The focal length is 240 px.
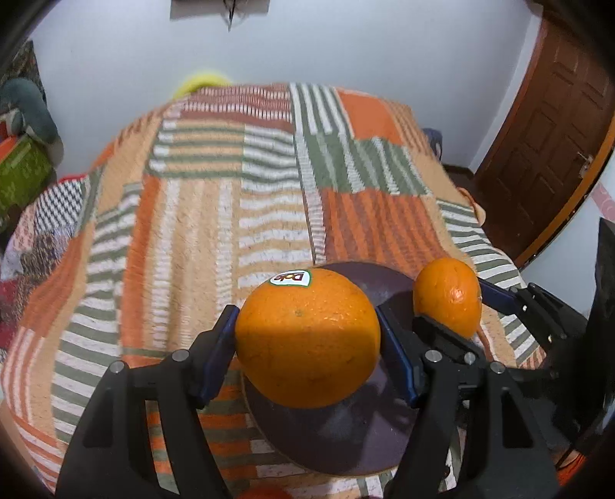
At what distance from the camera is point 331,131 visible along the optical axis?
35.0 centimetres

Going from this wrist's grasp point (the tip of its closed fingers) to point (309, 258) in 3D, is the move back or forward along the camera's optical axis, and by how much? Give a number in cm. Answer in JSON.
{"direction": "forward", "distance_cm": 10.6}

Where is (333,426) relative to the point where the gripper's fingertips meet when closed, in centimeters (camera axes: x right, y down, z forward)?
(2.0, 10.4, 1.4)

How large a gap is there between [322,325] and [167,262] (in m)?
0.18

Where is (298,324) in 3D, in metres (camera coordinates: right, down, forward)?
(-0.004, 0.027, 0.081)

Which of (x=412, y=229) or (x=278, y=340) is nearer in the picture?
(x=278, y=340)

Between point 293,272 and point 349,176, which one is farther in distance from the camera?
point 349,176

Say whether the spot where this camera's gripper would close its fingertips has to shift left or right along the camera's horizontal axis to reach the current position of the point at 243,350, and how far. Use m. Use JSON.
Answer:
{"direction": "left", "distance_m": 0.025}

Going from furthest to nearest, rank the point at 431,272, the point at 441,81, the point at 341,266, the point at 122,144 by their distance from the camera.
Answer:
the point at 441,81 → the point at 122,144 → the point at 341,266 → the point at 431,272

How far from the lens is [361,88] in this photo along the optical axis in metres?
1.02

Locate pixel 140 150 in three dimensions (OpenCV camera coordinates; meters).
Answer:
(-0.215, -0.125, 0.228)

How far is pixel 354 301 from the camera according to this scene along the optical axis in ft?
0.30

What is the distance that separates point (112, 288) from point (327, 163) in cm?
30.0

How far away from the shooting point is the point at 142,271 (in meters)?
0.17

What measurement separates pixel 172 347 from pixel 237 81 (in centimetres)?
109.9

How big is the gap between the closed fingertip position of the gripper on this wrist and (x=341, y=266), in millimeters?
95

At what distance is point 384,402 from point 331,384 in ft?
0.42

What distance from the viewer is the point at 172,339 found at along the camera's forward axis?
167 millimetres

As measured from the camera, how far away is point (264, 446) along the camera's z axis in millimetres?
131

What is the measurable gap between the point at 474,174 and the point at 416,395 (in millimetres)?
2307

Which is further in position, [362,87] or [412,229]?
[362,87]

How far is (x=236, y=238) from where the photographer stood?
0.24m

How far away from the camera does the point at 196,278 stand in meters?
0.21

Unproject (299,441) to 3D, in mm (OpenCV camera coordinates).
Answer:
(-7, 143, 131)

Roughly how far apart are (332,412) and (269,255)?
0.16 metres

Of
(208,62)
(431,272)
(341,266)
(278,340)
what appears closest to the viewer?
(278,340)

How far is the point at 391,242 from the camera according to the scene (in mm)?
270
